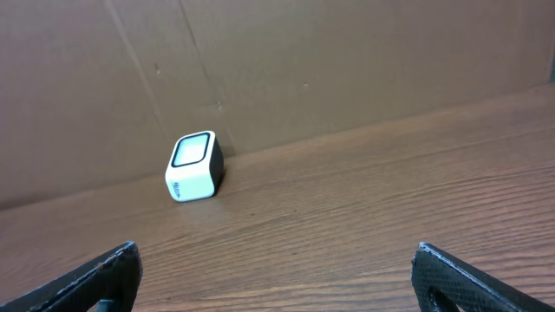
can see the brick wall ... No.
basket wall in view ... No.
